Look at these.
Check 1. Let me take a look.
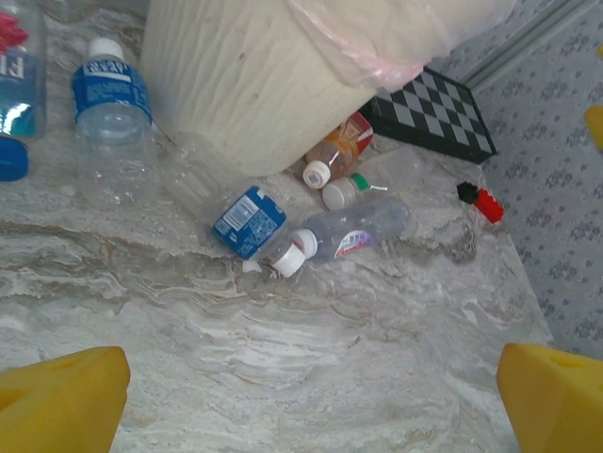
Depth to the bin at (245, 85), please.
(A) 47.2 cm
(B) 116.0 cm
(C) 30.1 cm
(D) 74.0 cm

C

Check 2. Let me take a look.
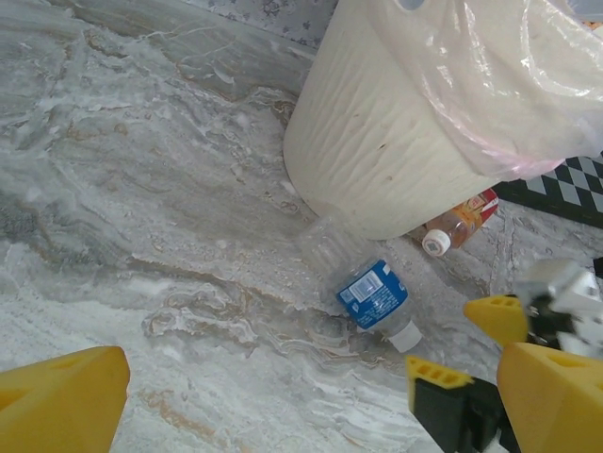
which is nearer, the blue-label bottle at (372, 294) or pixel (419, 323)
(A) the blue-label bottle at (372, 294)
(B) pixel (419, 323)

A

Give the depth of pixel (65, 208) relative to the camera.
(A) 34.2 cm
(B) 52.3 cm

A

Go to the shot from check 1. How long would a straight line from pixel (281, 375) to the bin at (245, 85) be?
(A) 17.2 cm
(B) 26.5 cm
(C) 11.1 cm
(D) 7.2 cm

B

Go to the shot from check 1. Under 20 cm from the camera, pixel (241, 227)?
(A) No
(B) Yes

A

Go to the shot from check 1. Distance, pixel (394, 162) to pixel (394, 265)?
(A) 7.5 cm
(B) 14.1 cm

B

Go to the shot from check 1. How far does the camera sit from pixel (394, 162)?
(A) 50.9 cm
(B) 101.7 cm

A

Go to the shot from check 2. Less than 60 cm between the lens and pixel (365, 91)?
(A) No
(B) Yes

B

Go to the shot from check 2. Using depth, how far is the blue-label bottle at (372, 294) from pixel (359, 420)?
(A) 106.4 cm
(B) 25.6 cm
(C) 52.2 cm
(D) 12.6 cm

D

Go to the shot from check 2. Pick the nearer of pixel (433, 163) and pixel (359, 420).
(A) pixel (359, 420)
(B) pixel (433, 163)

B

